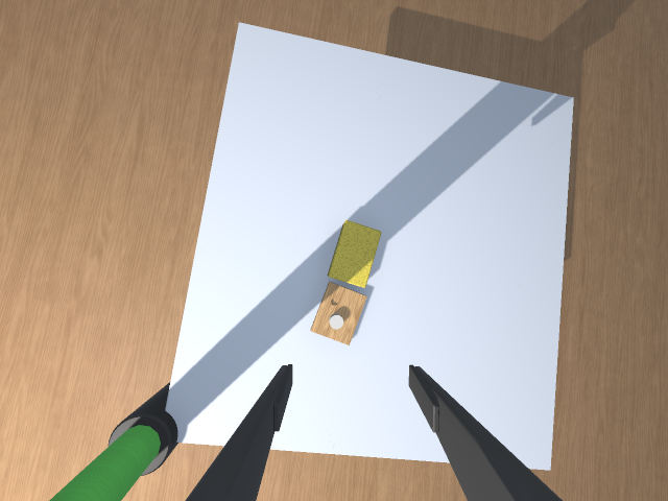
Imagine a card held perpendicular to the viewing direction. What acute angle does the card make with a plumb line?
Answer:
Approximately 83°
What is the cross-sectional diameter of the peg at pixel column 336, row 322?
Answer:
Approximately 23 millimetres
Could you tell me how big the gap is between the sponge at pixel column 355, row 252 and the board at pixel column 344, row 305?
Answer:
Approximately 7 millimetres
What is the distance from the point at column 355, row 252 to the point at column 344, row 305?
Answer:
Approximately 92 millimetres
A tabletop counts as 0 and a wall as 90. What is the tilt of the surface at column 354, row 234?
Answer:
Approximately 0°
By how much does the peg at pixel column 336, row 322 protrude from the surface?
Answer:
Approximately 13 millimetres
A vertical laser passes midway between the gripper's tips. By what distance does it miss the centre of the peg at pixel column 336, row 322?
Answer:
Approximately 37 millimetres
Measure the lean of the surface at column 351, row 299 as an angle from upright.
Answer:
Approximately 90°
